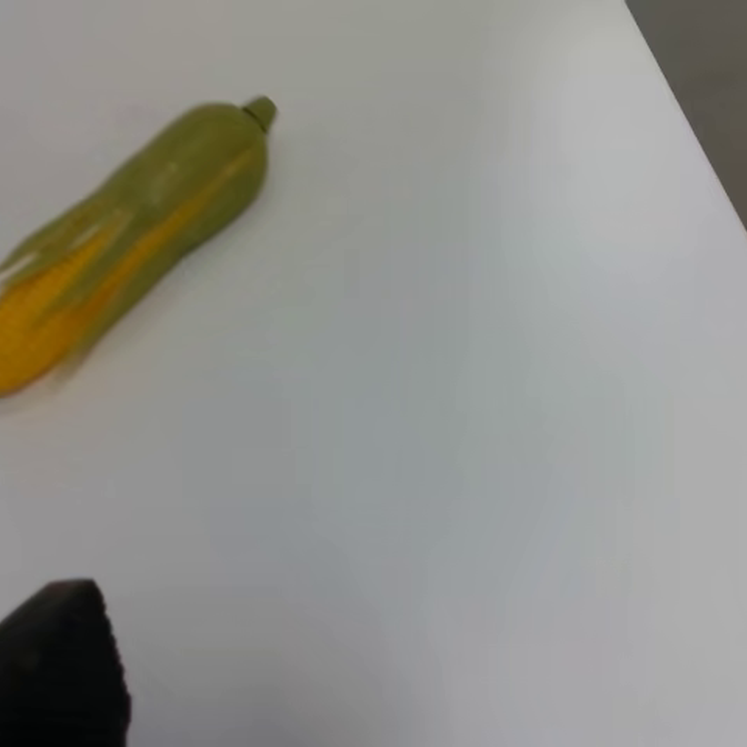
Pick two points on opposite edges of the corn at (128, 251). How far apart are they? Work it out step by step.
True span ≈ 4.9 cm
Endpoints: (83, 200), (156, 282)
Span in the image = √((156 - 83)² + (282 - 200)²) = 110 px
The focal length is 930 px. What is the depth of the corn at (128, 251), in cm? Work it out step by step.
Depth = focal length · true span / span in the image = 930 · 4.9 / 110 = 41.4 cm
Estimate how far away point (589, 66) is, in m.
0.53
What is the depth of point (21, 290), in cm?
41.1
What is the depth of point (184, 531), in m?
0.39
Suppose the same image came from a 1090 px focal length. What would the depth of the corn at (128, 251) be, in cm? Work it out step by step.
Depth = focal length · true span / span in the image = 1090 · 4.9 / 110 = 48.6 cm
